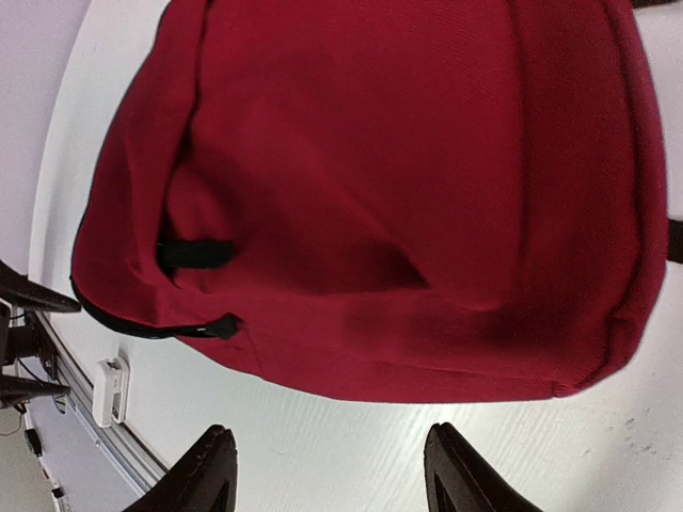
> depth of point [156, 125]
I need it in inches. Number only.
6.4
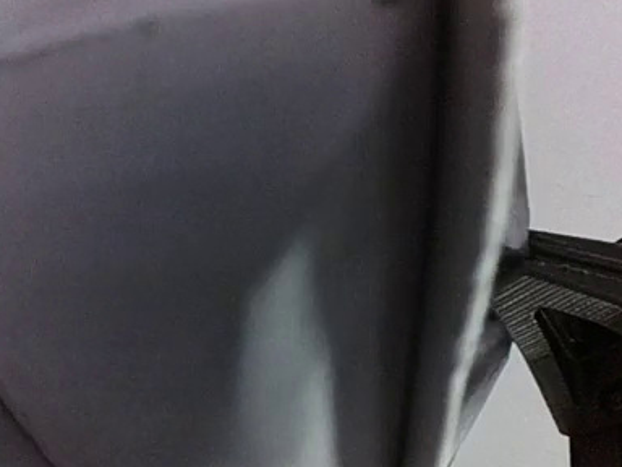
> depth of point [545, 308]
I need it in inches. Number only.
5.7
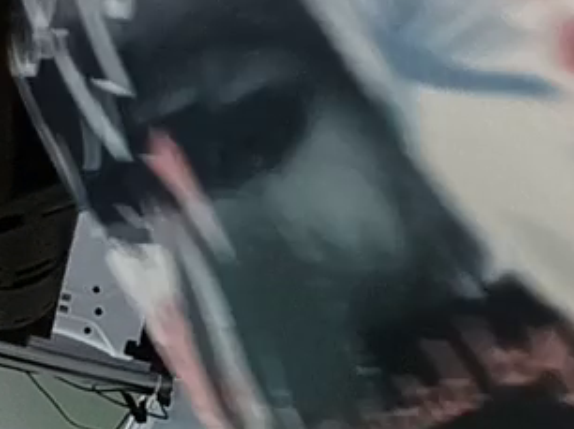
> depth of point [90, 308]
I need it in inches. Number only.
21.3
